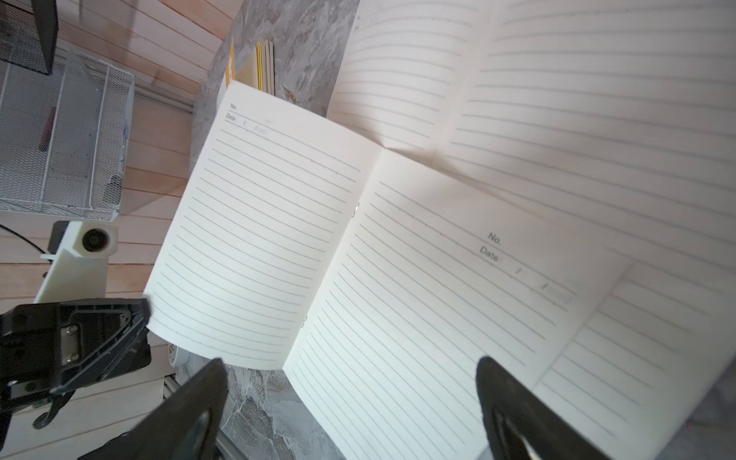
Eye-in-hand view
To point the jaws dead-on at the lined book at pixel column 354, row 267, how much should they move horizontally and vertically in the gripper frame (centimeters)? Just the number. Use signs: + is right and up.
[-0.2, -3.9]
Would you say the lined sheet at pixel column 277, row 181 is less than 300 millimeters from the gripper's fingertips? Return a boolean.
true
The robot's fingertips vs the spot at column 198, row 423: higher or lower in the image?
higher
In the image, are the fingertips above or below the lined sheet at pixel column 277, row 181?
below
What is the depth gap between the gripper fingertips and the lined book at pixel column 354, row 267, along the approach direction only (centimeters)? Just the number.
11.9
